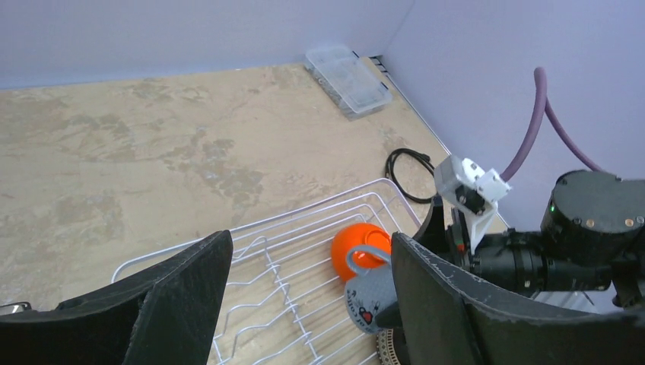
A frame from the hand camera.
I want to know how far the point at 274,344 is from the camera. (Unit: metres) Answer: The depth is 0.450 metres.
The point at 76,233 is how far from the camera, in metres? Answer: The depth is 0.431 metres.
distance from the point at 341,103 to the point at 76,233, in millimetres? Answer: Straight line: 551 millimetres.
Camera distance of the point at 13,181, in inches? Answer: The point at 13,181 sits about 17.2 inches away.
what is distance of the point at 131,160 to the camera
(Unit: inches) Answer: Around 20.2 inches.
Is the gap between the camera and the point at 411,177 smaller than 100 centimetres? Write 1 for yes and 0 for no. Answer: 1
